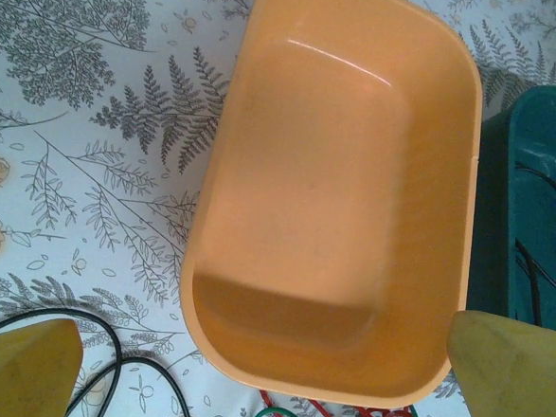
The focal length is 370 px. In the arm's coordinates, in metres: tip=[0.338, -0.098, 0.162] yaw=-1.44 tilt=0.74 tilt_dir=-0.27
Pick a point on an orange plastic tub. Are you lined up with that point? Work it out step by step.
Orange plastic tub: at (327, 261)
Going straight down, the gripper lands at: (204, 311)
Gap right in the picture ~ 0.097 m
Gap up in the picture ~ 0.026 m
Picture right, in the arm's axes = (cos(yaw), sin(yaw)) = (cos(-1.44), sin(-1.44)) = (0.130, -0.991)
Picture up, in the arm's axes = (-sin(yaw), cos(yaw)) = (0.991, 0.130)
Move = gap right * picture right + gap up * picture up = 0.097 * (0.130, -0.991) + 0.026 * (0.991, 0.130) = (0.038, -0.093) m
New position = tip + move = (0.338, -0.098) + (0.038, -0.093) = (0.376, -0.191) m
Length of the move = sqrt(0.038**2 + (-0.093)**2) = 0.100 m
Lined up (within 0.02 m)? 0.100 >= 0.02, so no
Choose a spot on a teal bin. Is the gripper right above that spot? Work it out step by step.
Teal bin: at (506, 272)
Going straight down, the gripper lands at: (204, 311)
Gap right in the picture ~ 0.187 m
Gap up in the picture ~ 0.015 m
Picture right, in the arm's axes = (cos(yaw), sin(yaw)) = (cos(-1.44), sin(-1.44)) = (0.130, -0.991)
Picture up, in the arm's axes = (-sin(yaw), cos(yaw)) = (0.991, 0.130)
Move = gap right * picture right + gap up * picture up = 0.187 * (0.130, -0.991) + 0.015 * (0.991, 0.130) = (0.039, -0.183) m
New position = tip + move = (0.338, -0.098) + (0.039, -0.183) = (0.377, -0.281) m
Length of the move = sqrt(0.039**2 + (-0.183)**2) = 0.187 m
Lined up (within 0.02 m)? 0.187 >= 0.02, so no
